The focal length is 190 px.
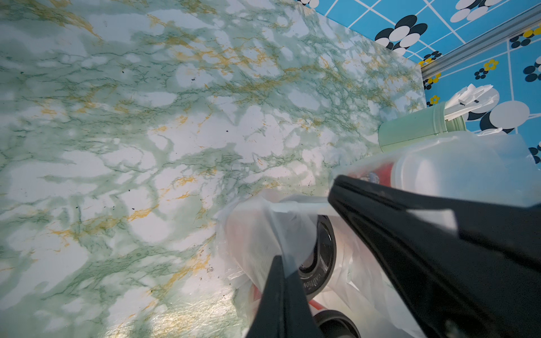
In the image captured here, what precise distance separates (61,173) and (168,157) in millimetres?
116

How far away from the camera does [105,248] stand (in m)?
0.243

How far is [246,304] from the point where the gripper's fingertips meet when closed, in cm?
28.2

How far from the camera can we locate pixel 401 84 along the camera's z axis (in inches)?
25.49

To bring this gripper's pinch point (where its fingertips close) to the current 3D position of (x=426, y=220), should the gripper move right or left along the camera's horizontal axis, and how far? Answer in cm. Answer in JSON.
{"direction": "right", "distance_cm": 5.6}

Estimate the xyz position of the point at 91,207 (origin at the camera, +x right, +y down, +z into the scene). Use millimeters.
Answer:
(-241, 58, 242)

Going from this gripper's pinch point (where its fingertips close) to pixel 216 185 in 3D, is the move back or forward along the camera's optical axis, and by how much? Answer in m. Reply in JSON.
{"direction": "forward", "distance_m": 0.222}

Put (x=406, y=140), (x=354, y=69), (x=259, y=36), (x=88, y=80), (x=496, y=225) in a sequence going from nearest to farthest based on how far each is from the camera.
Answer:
1. (x=496, y=225)
2. (x=88, y=80)
3. (x=259, y=36)
4. (x=406, y=140)
5. (x=354, y=69)

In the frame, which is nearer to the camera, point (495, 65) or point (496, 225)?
point (496, 225)

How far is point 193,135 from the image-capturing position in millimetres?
312

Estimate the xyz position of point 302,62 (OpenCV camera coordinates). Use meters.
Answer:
(0.056, -0.215, 0.449)

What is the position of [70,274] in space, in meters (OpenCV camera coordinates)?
(-0.249, 0.129, 0.225)

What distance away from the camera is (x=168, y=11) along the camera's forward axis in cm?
32.1

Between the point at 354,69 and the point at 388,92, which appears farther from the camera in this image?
the point at 388,92

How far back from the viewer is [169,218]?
10.99 inches

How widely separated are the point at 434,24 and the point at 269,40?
1.702ft

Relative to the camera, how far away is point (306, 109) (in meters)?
0.431

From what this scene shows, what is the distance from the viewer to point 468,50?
2.094 feet

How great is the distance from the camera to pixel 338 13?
19.96 inches

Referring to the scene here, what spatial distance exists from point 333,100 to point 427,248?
0.451 meters

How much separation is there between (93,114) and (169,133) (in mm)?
92

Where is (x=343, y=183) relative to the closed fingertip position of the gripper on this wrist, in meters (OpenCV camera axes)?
(0.033, -0.039, 0.004)

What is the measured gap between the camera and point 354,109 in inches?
20.06

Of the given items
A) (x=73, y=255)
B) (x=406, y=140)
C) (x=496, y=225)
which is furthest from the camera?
(x=406, y=140)

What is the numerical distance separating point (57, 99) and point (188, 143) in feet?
0.526

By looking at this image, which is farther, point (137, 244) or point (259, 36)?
point (259, 36)

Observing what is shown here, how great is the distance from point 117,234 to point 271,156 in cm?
25.5
